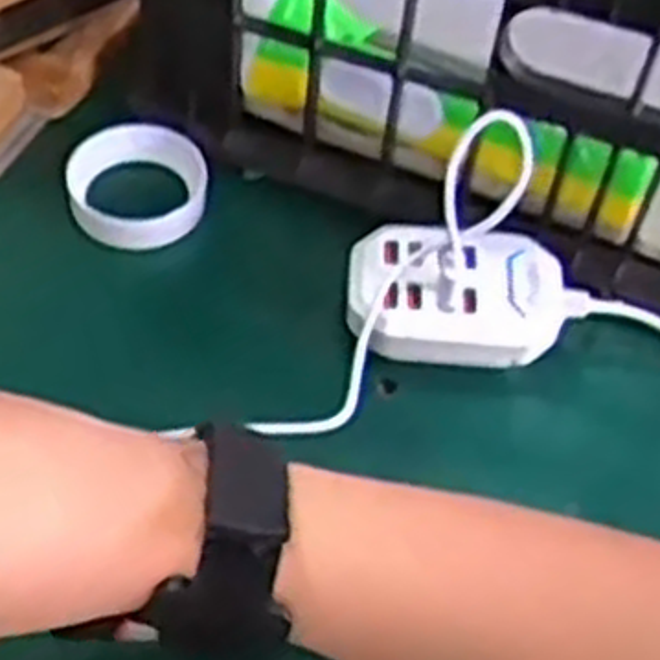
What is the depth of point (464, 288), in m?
0.453
